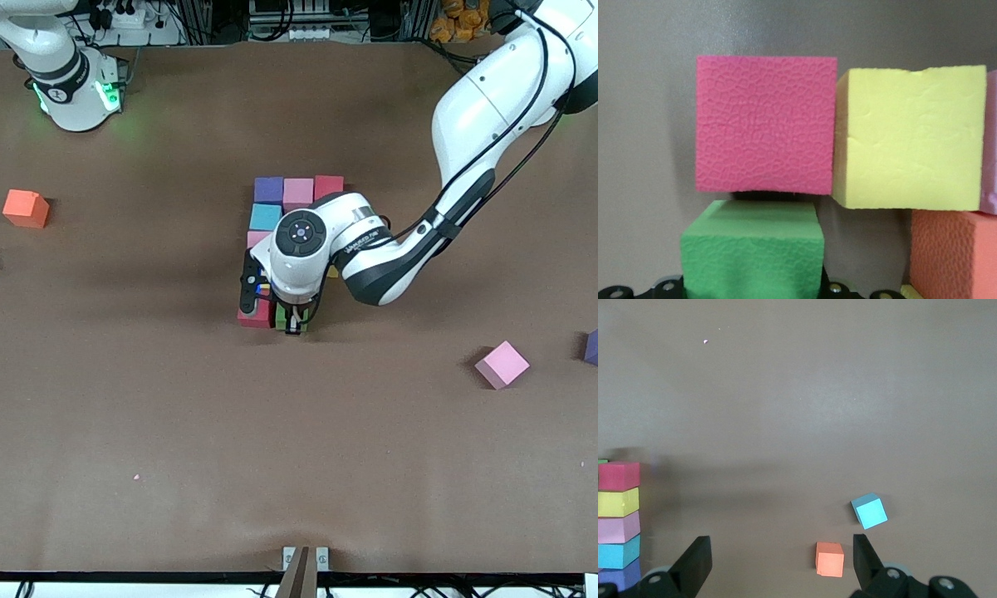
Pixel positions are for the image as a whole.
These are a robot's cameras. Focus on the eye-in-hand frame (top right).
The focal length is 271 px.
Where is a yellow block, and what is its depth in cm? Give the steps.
Pixel: (910, 135)
Endpoints: (908, 208), (910, 70)
Apparent size = √((910 - 908)² + (208 - 70)²) = 138 px
Real size ≈ 5.9 cm
Distance from the camera = focal length · real size / apparent size = 271 · 5.9 / 138 = 11.6 cm
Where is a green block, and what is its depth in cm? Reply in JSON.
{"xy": [753, 268], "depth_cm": 10.9}
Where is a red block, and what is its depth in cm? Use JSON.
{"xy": [766, 126], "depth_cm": 11.7}
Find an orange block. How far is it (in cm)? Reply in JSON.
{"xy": [956, 268], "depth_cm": 13.1}
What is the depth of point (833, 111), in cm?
11.6
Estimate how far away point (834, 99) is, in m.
0.116
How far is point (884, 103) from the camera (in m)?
0.116
